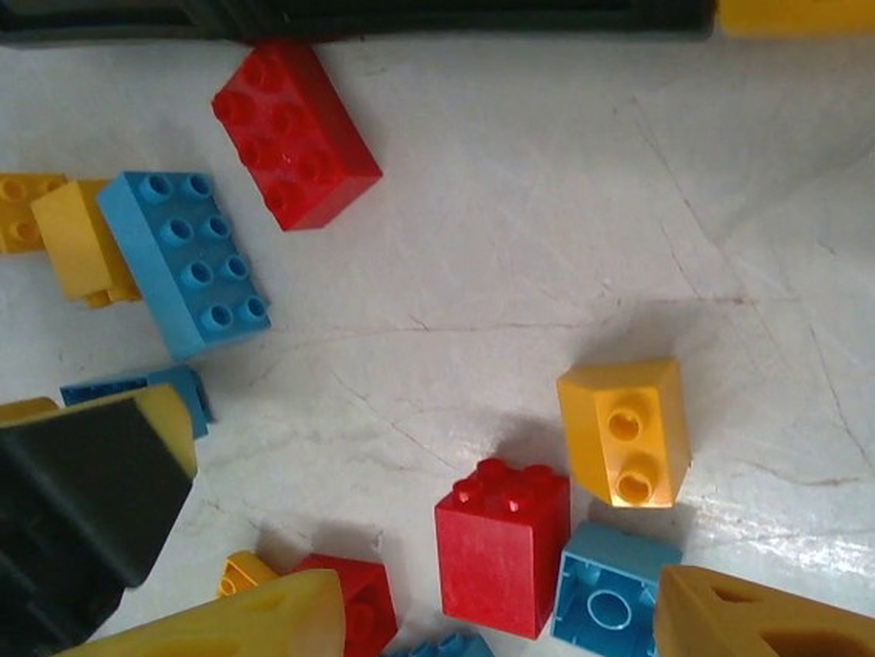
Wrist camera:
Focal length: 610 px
In OpenGL-style texture coordinates with v = 0 at the bottom of the image, which has the greater v, the red square brick at x=503, y=541 or the tipped yellow-orange brick at x=626, y=435?
A) the red square brick B) the tipped yellow-orange brick
B)
The tipped yellow-orange brick at x=626, y=435 would fall on which page of a book spread, right or left, if the image is printed mirrored?
A) left B) right
A)
